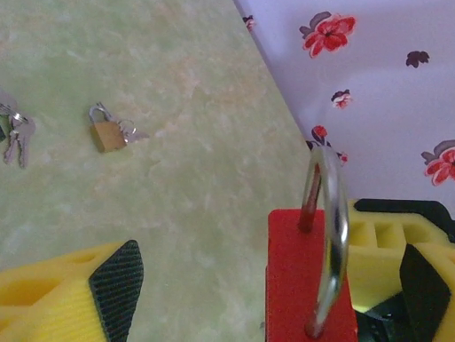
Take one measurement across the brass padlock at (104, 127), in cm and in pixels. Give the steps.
Real size ~ 2.4 cm
Endpoints: (91, 133), (117, 123)
Size in pixels = sqrt((117 - 91)**2 + (133 - 123)**2) = 28 px
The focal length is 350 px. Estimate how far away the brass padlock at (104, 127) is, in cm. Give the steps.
Distance from the camera = focal length * real size / size in pixels = 350 * 2.4 / 28 = 30.0 cm
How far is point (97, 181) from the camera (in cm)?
28.0
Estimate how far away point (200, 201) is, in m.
0.37
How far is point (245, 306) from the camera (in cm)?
35.8
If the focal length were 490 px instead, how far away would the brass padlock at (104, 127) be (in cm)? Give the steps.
Distance from the camera = focal length * real size / size in pixels = 490 * 2.4 / 28 = 42.0 cm
